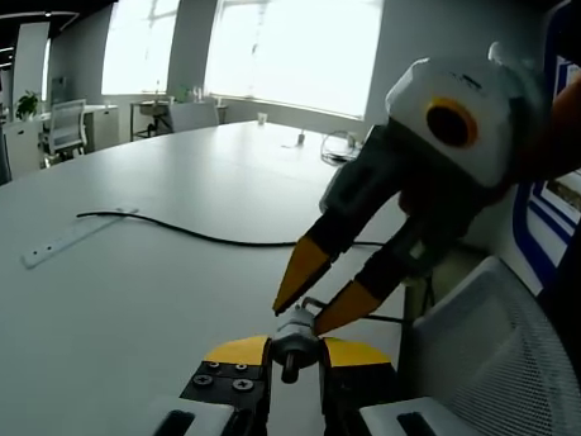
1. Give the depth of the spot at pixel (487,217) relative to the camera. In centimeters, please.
It's 203.2 cm away.
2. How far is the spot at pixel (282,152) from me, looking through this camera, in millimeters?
The spot at pixel (282,152) sits about 1221 mm away.
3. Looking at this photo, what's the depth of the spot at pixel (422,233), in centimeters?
I'd say 14.0 cm.
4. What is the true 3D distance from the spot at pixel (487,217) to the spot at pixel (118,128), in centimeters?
They're about 462.7 cm apart.
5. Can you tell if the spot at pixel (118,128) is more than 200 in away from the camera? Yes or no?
No.
